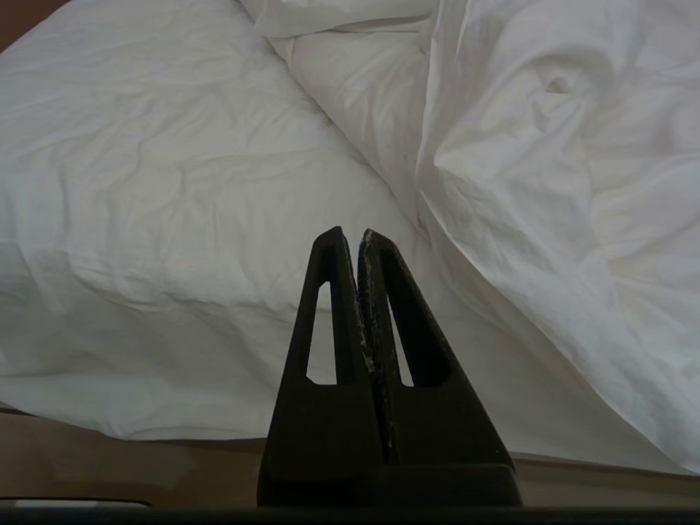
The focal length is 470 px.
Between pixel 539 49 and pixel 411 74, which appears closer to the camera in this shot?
pixel 539 49

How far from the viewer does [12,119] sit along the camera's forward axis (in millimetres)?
539

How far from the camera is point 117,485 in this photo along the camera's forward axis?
807mm

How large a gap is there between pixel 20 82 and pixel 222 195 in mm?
377

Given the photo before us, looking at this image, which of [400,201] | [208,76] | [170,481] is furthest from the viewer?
[170,481]

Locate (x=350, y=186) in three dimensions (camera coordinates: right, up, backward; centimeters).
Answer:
(-0.1, 8.0, -49.5)

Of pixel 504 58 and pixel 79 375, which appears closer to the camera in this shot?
pixel 504 58

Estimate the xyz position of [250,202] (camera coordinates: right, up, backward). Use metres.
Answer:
(-0.102, 0.061, -0.474)

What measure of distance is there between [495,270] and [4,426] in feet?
3.20

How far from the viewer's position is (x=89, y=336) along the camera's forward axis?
0.50m

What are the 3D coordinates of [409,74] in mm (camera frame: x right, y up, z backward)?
(63, 203, -509)

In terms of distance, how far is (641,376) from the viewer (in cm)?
30.2

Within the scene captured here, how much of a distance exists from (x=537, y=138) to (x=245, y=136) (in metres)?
0.35

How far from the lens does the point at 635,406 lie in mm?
312

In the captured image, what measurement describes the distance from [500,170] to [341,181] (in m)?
0.22

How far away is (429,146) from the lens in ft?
1.11

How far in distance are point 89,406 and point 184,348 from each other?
178 millimetres

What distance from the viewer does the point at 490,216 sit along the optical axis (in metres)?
0.30

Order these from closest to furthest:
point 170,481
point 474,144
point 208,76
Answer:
point 474,144 → point 208,76 → point 170,481

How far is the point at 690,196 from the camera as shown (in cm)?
47.4

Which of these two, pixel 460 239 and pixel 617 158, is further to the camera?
pixel 617 158

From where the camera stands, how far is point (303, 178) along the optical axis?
1.649 ft

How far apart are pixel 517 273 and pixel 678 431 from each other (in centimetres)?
15.3
